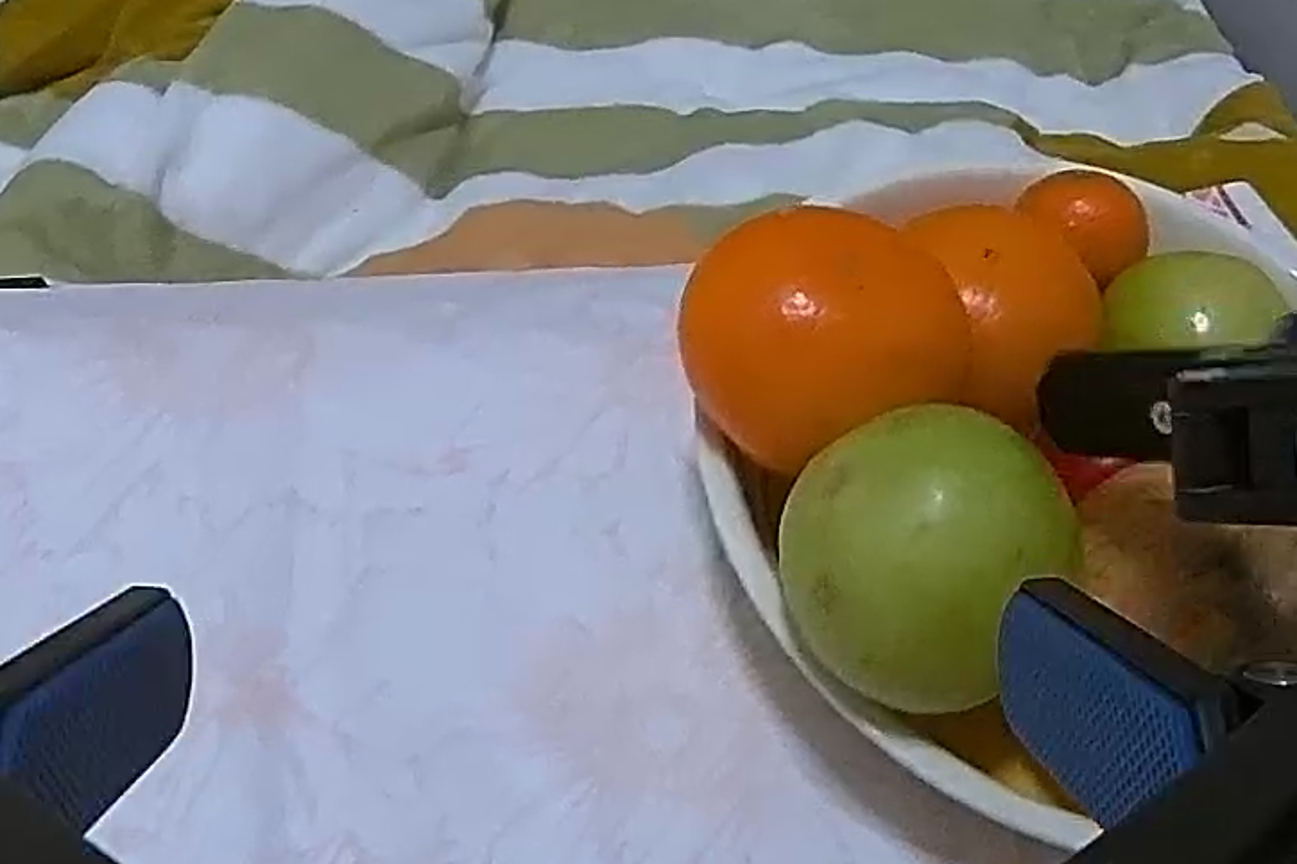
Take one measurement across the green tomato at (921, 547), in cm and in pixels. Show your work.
True span ≈ 5.2 cm
Opposite edges: (835, 675), (1004, 426)
Span in pixels = √((1004 - 835)² + (675 - 426)²) = 301 px
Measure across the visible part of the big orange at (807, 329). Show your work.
True span ≈ 5.7 cm
Opposite edges: (691, 383), (943, 267)
Span in pixels = √((943 - 691)² + (383 - 267)²) = 277 px
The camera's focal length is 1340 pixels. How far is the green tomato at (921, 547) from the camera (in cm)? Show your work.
Depth = focal length · true span / span in pixels = 1340 · 5.2 / 301 = 23.1 cm
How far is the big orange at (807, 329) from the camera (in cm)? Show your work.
Depth = focal length · true span / span in pixels = 1340 · 5.7 / 277 = 27.6 cm
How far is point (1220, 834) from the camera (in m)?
0.08
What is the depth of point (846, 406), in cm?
25.2
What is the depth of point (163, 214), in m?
0.56
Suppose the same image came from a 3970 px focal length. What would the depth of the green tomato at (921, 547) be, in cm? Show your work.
Depth = focal length · true span / span in pixels = 3970 · 5.2 / 301 = 68.6 cm
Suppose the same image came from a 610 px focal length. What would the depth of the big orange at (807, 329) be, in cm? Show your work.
Depth = focal length · true span / span in pixels = 610 · 5.7 / 277 = 12.6 cm
